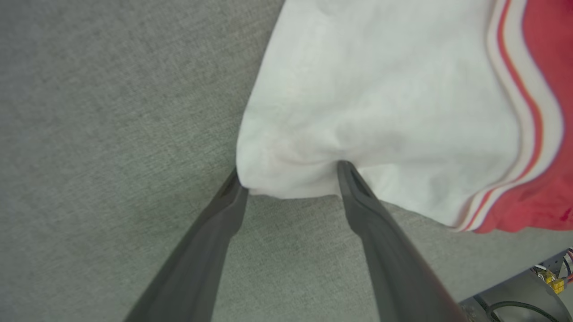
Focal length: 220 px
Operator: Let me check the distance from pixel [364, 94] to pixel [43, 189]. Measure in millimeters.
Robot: 152
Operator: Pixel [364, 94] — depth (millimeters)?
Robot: 94
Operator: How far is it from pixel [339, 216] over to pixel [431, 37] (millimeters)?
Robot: 90
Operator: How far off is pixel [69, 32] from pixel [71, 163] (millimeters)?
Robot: 54
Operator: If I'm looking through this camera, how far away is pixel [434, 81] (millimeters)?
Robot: 96
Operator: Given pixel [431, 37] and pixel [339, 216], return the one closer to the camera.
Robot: pixel [431, 37]
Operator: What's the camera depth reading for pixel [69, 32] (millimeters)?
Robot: 78
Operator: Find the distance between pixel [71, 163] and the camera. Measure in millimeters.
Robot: 93
